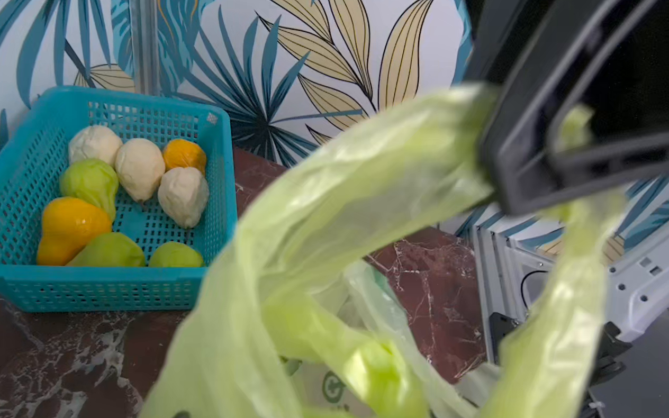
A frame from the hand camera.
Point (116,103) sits 54.4 centimeters from the camera.
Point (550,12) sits 8.3 centimeters from the camera.
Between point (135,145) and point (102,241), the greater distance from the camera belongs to point (135,145).
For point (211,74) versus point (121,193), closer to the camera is point (121,193).
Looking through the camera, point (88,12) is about 56.2 centimeters away.
